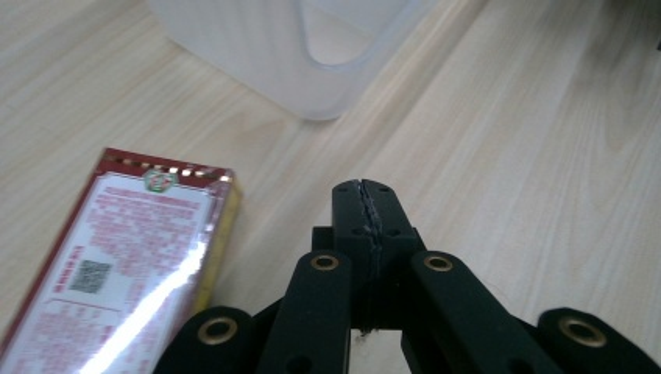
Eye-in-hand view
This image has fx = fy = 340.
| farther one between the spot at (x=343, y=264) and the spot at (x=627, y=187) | spot at (x=627, y=187) |
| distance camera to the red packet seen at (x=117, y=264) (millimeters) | 120 |
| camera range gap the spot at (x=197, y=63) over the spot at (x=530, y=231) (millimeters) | 31 |
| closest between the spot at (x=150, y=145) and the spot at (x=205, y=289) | spot at (x=205, y=289) |
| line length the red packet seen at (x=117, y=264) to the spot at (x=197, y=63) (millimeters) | 131 |
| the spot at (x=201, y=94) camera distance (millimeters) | 193 |
